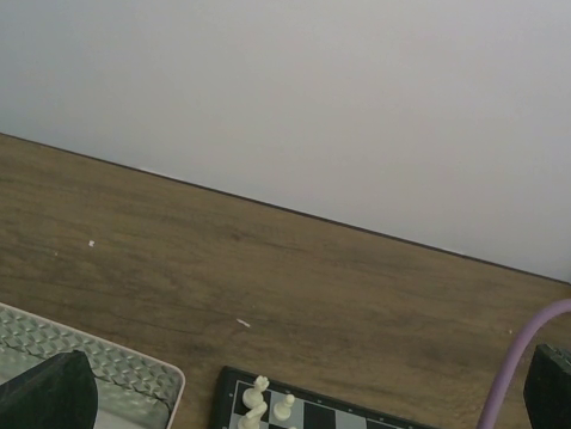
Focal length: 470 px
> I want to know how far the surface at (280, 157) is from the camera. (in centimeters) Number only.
69.6
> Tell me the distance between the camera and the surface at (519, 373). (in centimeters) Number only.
61.1
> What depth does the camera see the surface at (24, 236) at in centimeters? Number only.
47.9
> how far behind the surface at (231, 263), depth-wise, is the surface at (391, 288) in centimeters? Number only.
8.7
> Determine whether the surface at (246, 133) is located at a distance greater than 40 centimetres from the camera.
yes
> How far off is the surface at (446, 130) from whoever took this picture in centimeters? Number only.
70.4
